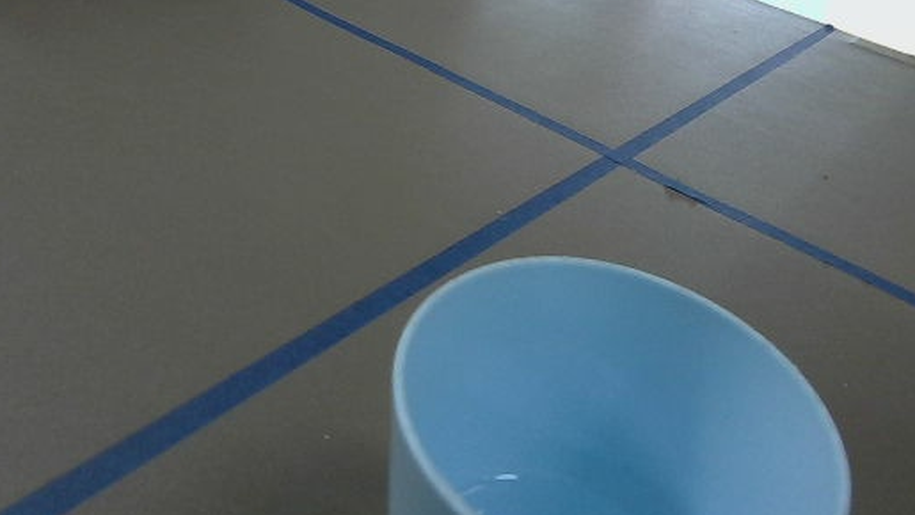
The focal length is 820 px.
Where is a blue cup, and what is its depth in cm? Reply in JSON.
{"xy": [635, 354], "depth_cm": 18.0}
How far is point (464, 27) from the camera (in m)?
0.538
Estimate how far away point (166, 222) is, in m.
0.294
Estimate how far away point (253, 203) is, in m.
0.316
